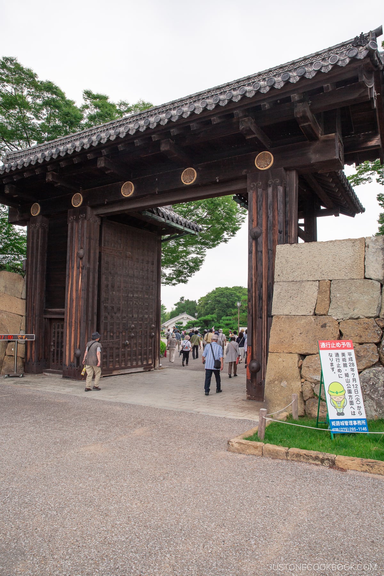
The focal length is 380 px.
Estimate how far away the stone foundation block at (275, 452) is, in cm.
443.0
